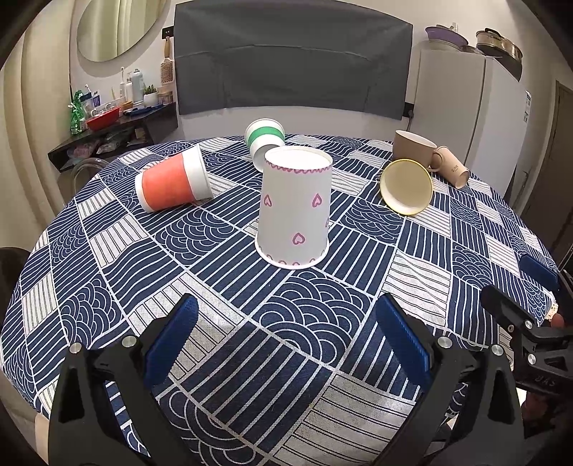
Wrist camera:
Depth estimate for the point at (375, 213), please. Use cm.
Answer: Around 26.6 centimetres.
How far is the point at (345, 145) from the point at (147, 127)? Use cm.
Answer: The distance is about 68.4 centimetres.
Tell me how far into the scene the point at (147, 127) sits, measured from the camera. Use cm.
Answer: Close to 62.2 centimetres.
depth of the point at (270, 282)
Use cm.
Answer: Around 18.1 centimetres.
what is distance of the point at (144, 341) to the camera
Use cm.
Answer: The camera is 6.4 centimetres from the point at (144, 341).
Tell me the distance from the viewpoint to the point at (292, 222). Use cm.
Answer: Close to 17.0 centimetres.
What is the depth separation between the point at (458, 242) and the point at (345, 145), the farther of the two? Use cm.
Answer: Estimated 23.6 centimetres.
